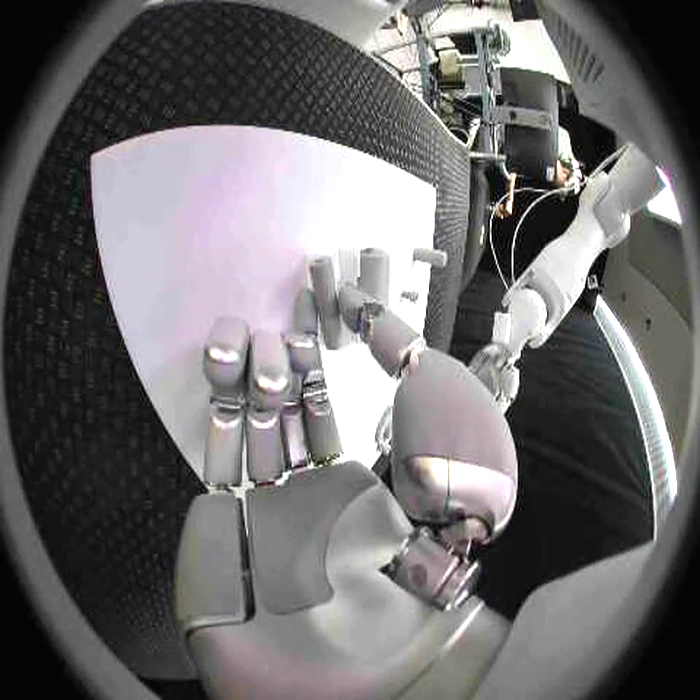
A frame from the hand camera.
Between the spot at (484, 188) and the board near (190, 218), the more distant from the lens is the spot at (484, 188).
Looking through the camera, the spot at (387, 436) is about three hundred twenty-six millimetres away.
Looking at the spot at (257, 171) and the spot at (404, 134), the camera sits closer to the spot at (257, 171).
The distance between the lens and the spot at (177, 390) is eighty-one millimetres.
